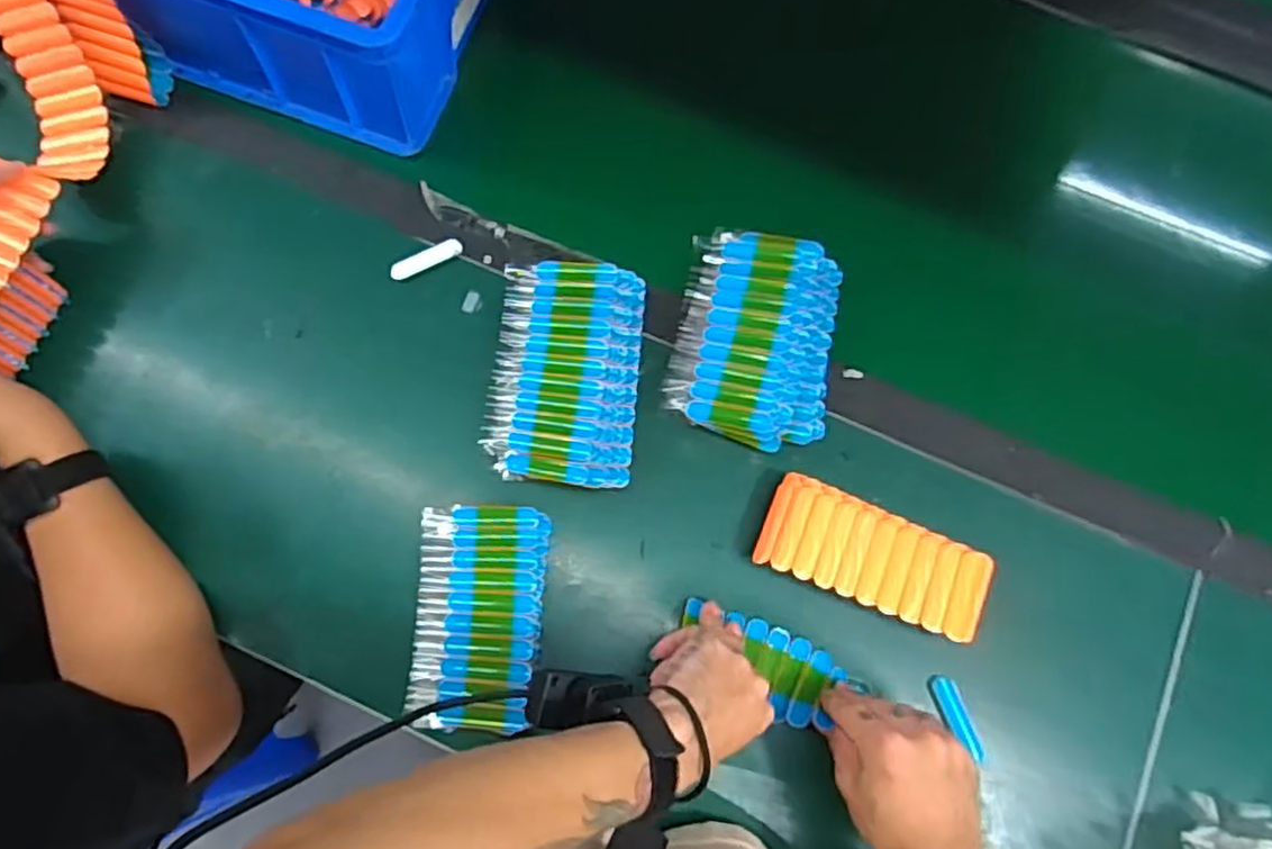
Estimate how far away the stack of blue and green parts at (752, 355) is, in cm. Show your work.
Opposite edges: (755, 231), (755, 450)
Actual size ≈ 16.9 cm
Apparent size = 450 - 231 = 219 px
Focal length ≈ 780 px
Distance from the camera = focal length · actual size / apparent size = 780 · 16.9 / 219 = 60.2 cm
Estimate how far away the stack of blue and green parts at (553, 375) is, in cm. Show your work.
Opposite edges: (563, 259), (563, 486)
Actual size ≈ 17.2 cm
Apparent size = 486 - 259 = 227 px
Distance from the camera = focal length · actual size / apparent size = 780 · 17.2 / 227 = 59.1 cm
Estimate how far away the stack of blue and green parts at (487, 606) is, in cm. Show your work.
Opposite edges: (490, 504), (469, 733)
Actual size ≈ 16.5 cm
Apparent size = √((490 - 469)² + (733 - 504)²) = 230 px
Distance from the camera = focal length · actual size / apparent size = 780 · 16.5 / 230 = 56.0 cm
